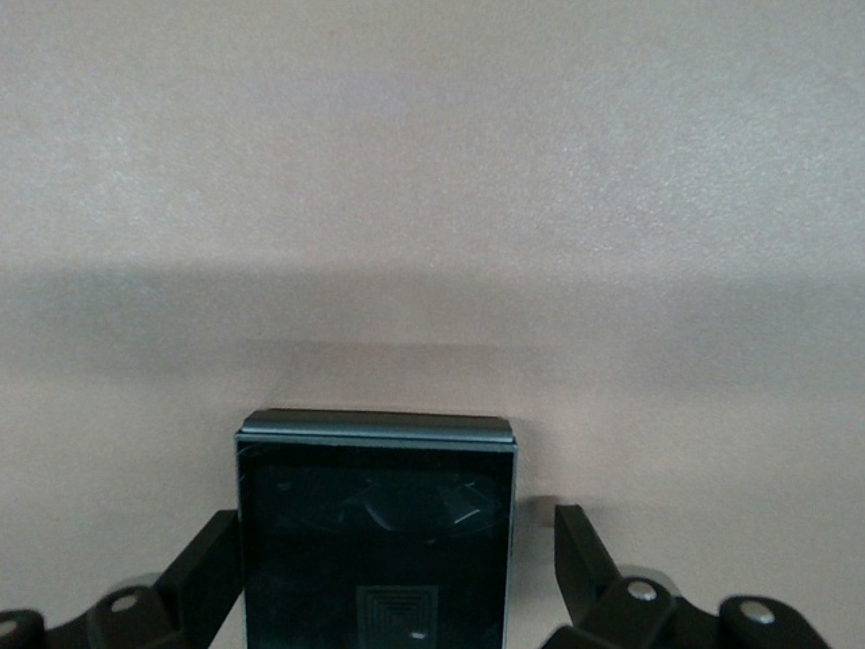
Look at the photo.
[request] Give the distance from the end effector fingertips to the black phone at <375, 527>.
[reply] Around 3.1 centimetres, I'd say.
